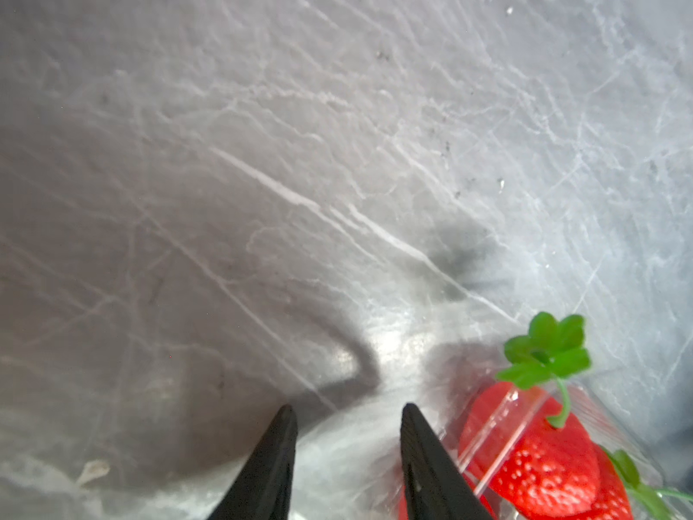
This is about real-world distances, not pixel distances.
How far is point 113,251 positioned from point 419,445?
0.308ft

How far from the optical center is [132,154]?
73 millimetres

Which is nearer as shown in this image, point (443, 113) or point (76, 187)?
point (76, 187)

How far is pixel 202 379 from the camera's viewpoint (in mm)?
88

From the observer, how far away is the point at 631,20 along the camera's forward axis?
0.357 ft

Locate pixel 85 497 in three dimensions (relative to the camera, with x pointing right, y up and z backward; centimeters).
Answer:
(-7.4, -6.3, -8.5)

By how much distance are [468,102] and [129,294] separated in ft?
0.38

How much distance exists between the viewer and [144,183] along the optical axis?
0.07 metres

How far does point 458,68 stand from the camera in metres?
0.09

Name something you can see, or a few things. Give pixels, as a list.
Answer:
- green leafy cap (545, 347)

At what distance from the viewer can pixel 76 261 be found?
7.4cm

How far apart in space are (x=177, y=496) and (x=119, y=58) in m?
0.12

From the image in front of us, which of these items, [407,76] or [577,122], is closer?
[407,76]

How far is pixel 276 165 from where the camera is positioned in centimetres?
8.3

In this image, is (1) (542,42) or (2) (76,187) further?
(1) (542,42)

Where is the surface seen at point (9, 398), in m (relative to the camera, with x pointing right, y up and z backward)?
(-0.085, -0.033, -0.075)

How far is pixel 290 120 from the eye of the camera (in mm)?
82

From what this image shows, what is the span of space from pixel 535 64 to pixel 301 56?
8.3 centimetres
